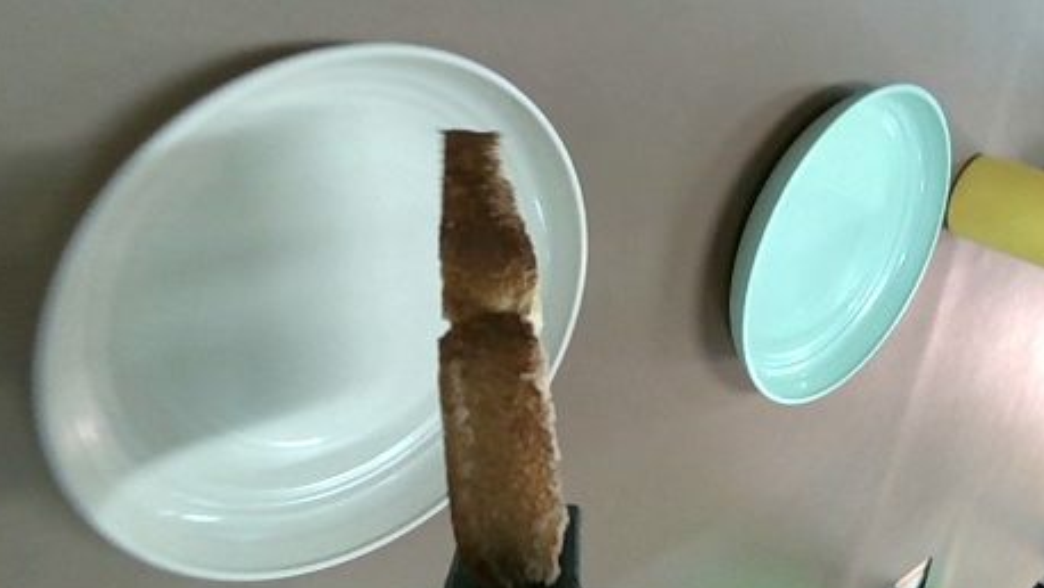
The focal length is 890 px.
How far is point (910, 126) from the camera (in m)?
0.54
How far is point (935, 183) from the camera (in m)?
0.57
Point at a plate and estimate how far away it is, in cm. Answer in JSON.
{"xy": [240, 406], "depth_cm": 30.1}
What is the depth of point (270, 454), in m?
0.32
